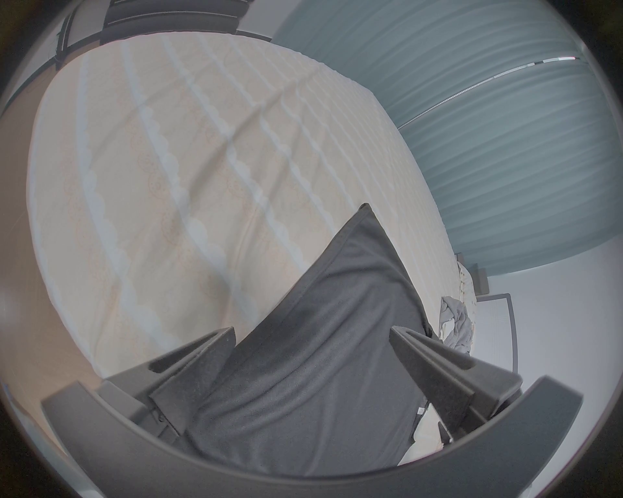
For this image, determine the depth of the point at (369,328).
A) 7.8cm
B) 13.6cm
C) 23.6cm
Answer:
C
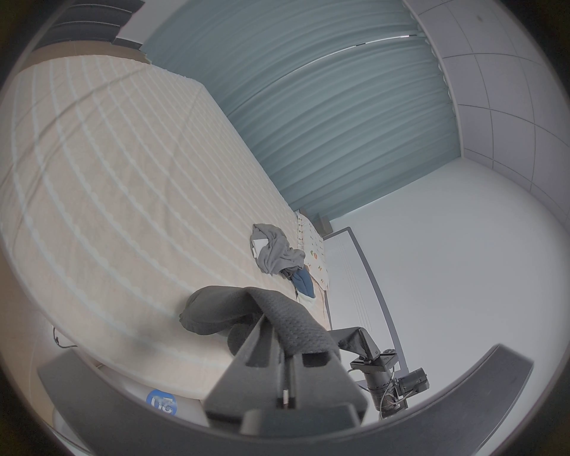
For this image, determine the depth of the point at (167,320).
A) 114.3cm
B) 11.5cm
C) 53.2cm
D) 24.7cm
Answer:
D
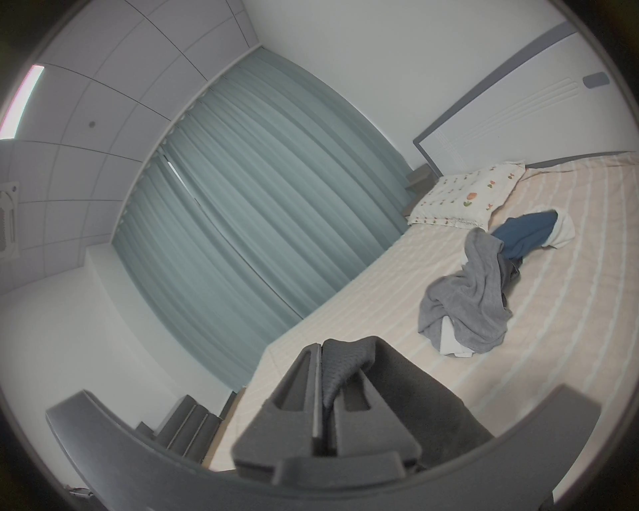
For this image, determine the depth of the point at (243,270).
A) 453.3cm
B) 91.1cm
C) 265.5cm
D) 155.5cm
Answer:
D
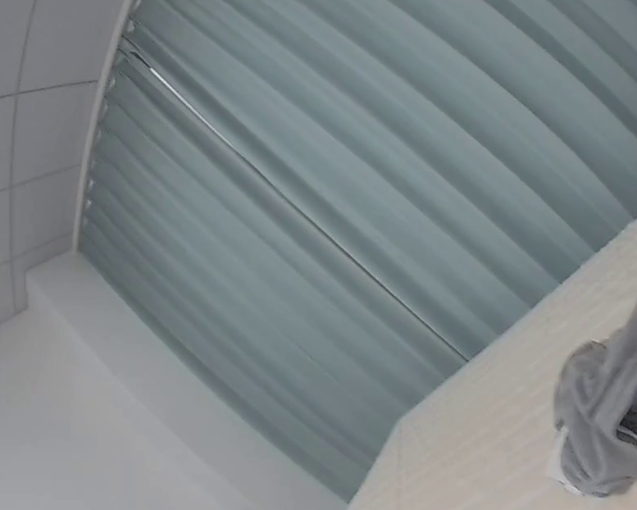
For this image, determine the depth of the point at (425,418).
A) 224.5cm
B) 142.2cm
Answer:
B
